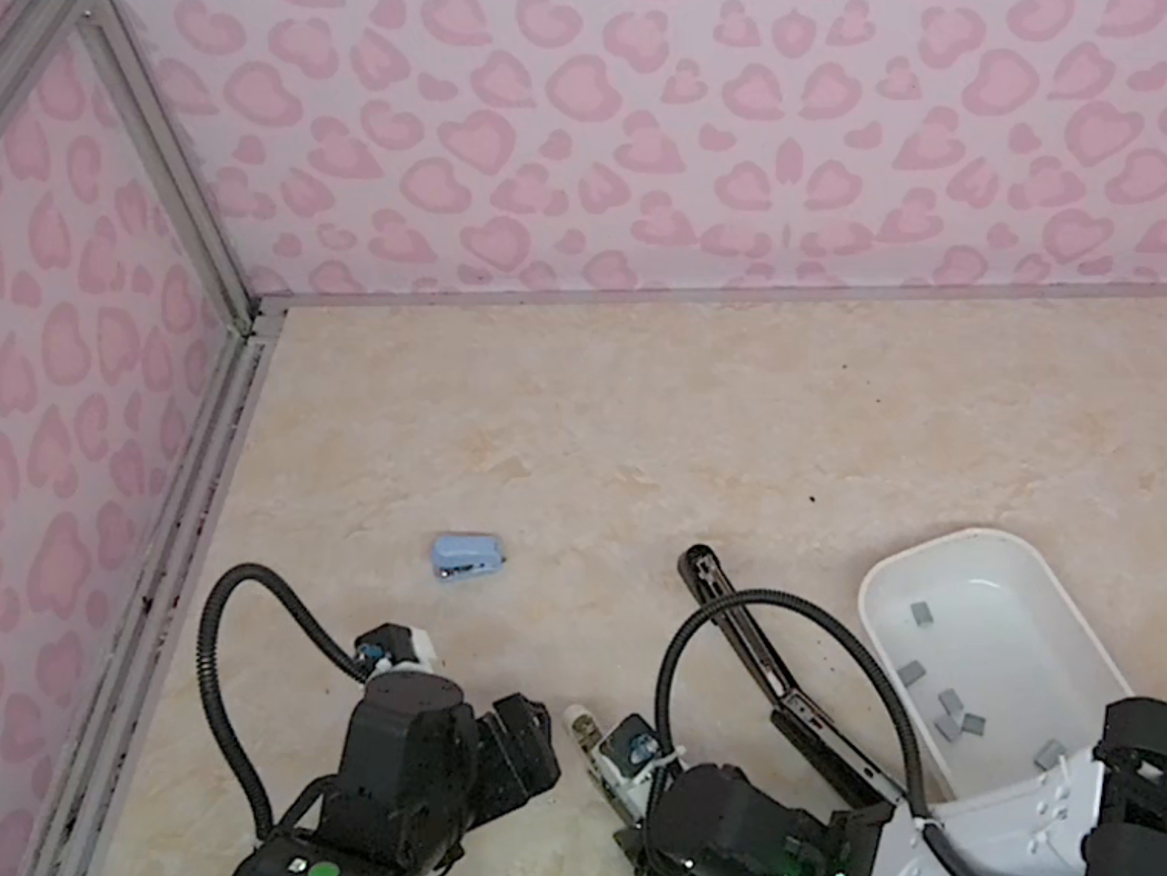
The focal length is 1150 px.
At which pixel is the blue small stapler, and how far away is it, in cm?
(456, 558), 100.4 cm
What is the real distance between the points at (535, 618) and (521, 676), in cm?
5.1
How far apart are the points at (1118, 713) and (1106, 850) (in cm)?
6.6
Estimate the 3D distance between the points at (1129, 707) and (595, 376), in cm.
74.0
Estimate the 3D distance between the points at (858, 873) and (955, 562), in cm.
34.4
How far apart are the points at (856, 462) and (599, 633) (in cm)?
29.0
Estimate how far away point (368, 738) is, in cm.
64.0
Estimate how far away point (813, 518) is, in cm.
106.3
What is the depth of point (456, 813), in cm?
71.6
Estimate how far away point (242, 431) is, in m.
1.143
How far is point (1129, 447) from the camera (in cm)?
110.8
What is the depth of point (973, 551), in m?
0.957
